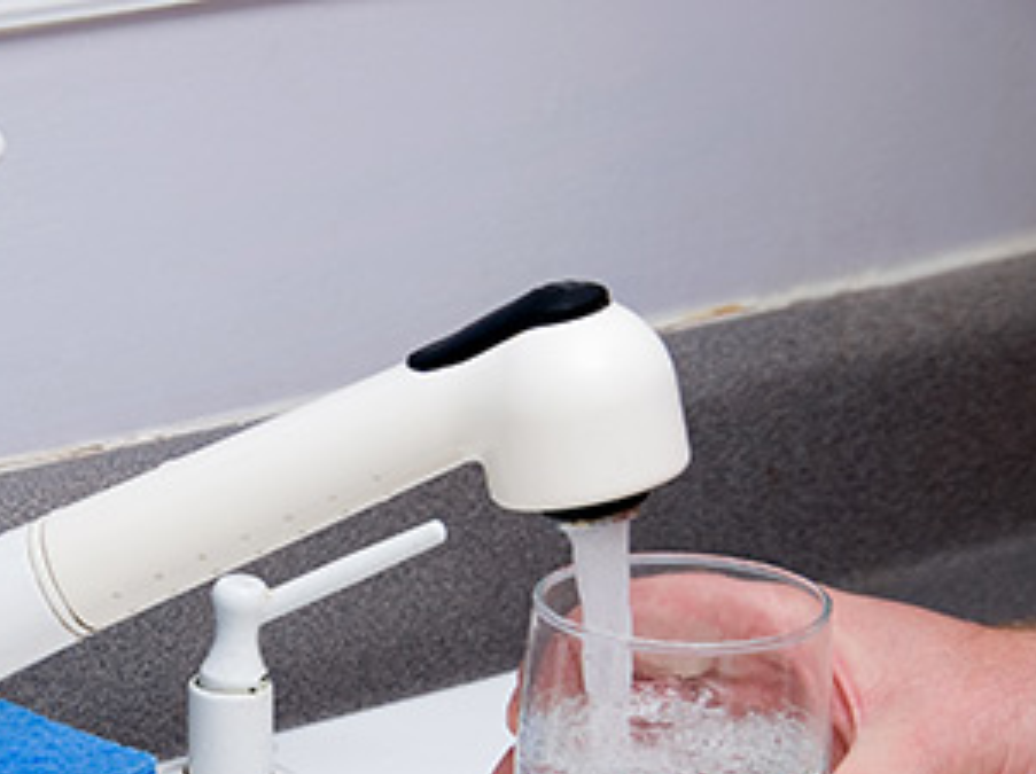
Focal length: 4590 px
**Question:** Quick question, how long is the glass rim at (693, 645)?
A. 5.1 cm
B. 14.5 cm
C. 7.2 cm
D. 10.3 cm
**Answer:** C. 7.2 cm

